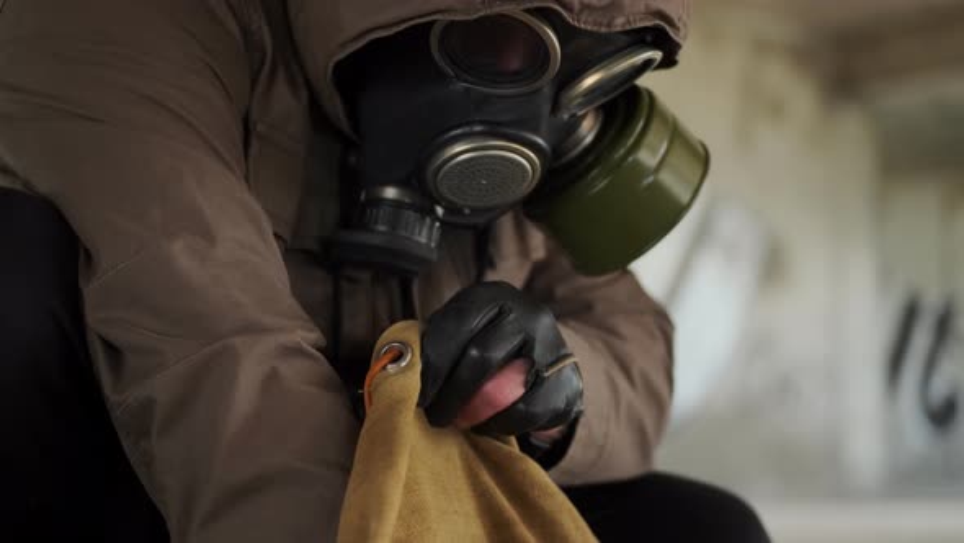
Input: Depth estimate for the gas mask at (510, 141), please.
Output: 95.4cm
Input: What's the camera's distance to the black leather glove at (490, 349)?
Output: 87.3cm
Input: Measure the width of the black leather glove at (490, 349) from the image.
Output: 8.6cm
